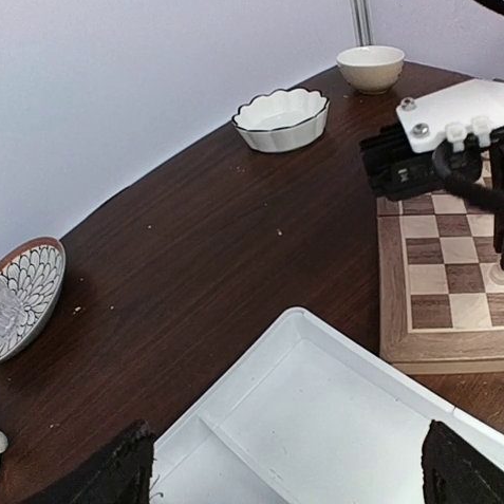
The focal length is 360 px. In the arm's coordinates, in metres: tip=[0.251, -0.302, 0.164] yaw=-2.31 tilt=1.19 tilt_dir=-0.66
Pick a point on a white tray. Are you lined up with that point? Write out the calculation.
White tray: at (310, 422)
Where the gripper would land, going straight down: (334, 493)
Error right in the image ≈ -0.015 m
Error up in the image ≈ 0.052 m
Image right, in the arm's axes = (cos(yaw), sin(yaw)) = (cos(-2.31), sin(-2.31)) = (-0.674, -0.739)
Image up, in the arm's axes = (-sin(yaw), cos(yaw)) = (0.739, -0.674)
Move = error right × image right + error up × image up = -0.015 × (-0.674, -0.739) + 0.052 × (0.739, -0.674) = (0.049, -0.024) m
Goal = tip + move = (0.251, -0.302) + (0.049, -0.024) = (0.300, -0.326) m
Length of the move = √(0.049² + (-0.024)²) = 0.055 m
Lined up (within 0.02 m)? 0.055 ≥ 0.02, so no
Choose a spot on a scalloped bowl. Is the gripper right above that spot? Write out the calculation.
Scalloped bowl: at (274, 134)
Where the gripper would land, going straight down: (334, 493)
Error right in the image ≈ -0.041 m
Error up in the image ≈ 0.394 m
Image right, in the arm's axes = (cos(yaw), sin(yaw)) = (cos(-2.31), sin(-2.31)) = (-0.674, -0.739)
Image up, in the arm's axes = (-sin(yaw), cos(yaw)) = (0.739, -0.674)
Move = error right × image right + error up × image up = -0.041 × (-0.674, -0.739) + 0.394 × (0.739, -0.674) = (0.319, -0.235) m
Goal = tip + move = (0.251, -0.302) + (0.319, -0.235) = (0.570, -0.537) m
Length of the move = √(0.319² + (-0.235)²) = 0.396 m
Lined up (within 0.02 m)? 0.396 ≥ 0.02, so no
